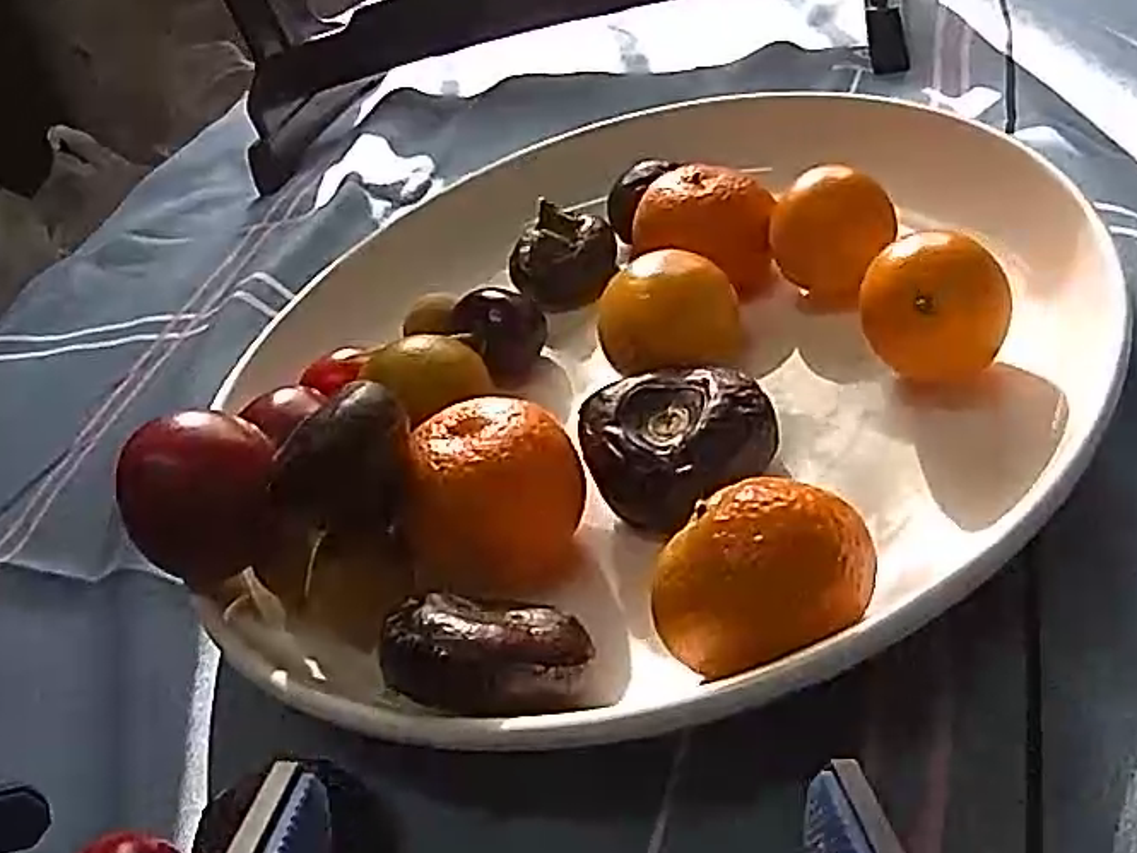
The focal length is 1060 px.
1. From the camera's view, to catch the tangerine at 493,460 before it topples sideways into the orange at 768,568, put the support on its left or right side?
right
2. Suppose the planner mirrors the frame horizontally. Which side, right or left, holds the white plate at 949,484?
left
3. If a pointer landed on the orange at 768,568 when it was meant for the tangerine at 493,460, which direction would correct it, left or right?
left
